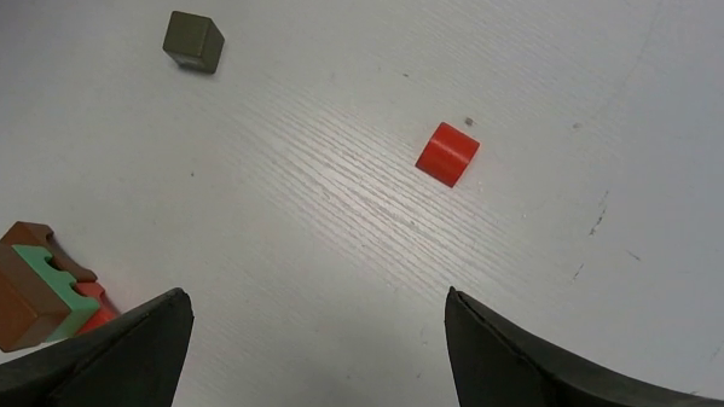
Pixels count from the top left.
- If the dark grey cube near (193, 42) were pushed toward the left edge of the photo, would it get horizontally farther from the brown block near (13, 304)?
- no
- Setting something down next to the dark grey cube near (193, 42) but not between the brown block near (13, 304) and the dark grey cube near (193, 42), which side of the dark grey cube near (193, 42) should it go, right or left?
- right
